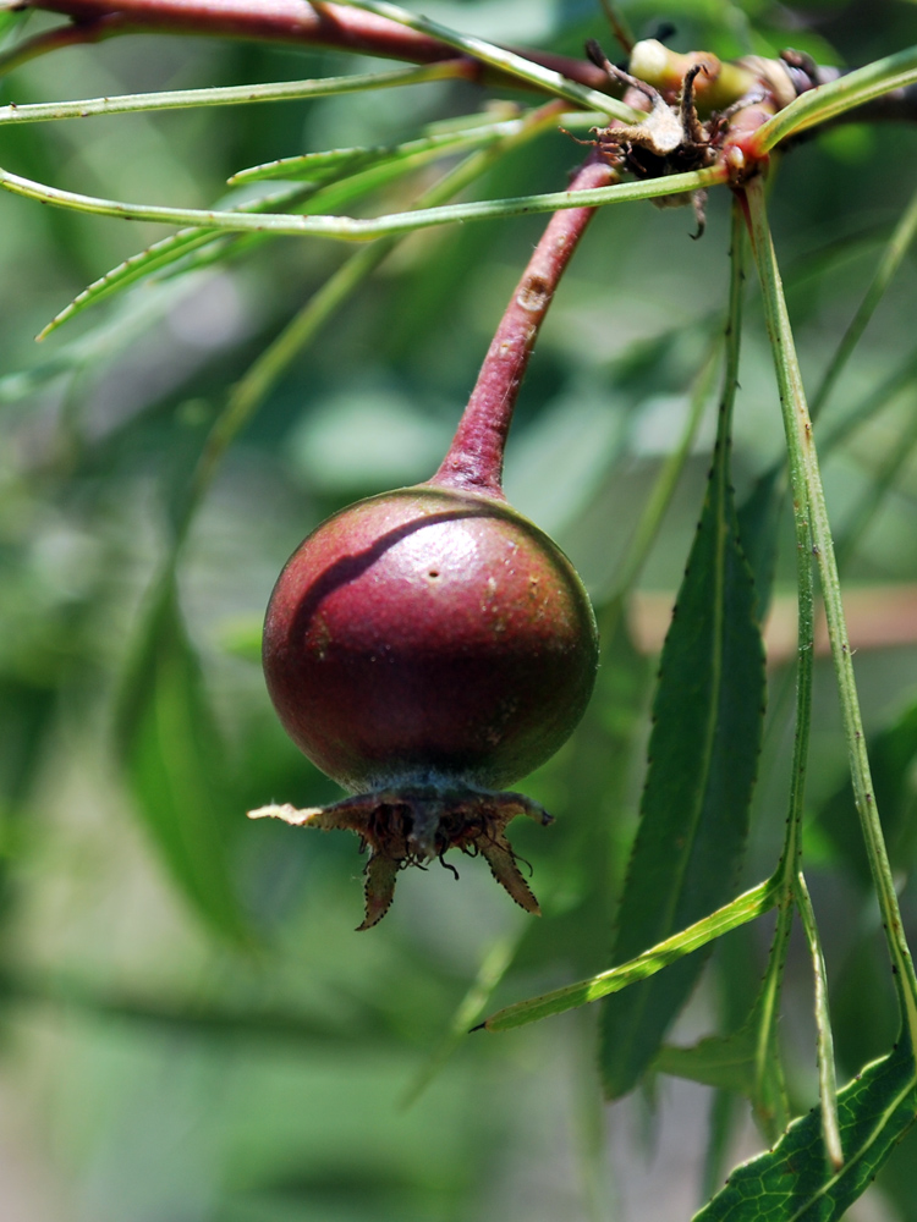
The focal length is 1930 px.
**Question:** Roughly how far is the unripe pear fruit located at (435,634) from the reddish stem located at (516,350) in the actual scene?
**Answer:** 2.1 cm

**Question:** Which one is more in the foreground, the green stem located at (327,308) or the narrow leaf located at (692,769)?
A) the narrow leaf
B) the green stem
**Answer:** A

**Question:** What's the depth to the unripe pear fruit located at (435,634)?
A) 11.0 cm
B) 19.0 cm
**Answer:** A

**Question:** Would the reddish stem located at (516,350) be more than 23 cm from the camera in this shot?
A) No
B) Yes
**Answer:** A

**Question:** What depth does the camera see point (505,592) at?
A) 11.1 cm
B) 34.2 cm
C) 19.5 cm
D) 6.4 cm
**Answer:** A

**Question:** Quick sanity check: point (182,722) more than 10 cm out from the camera?
A) No
B) Yes
**Answer:** B

**Question:** What is the distance between the camera and point (314,628)?
A) 5.1 cm
B) 11.3 cm
**Answer:** B

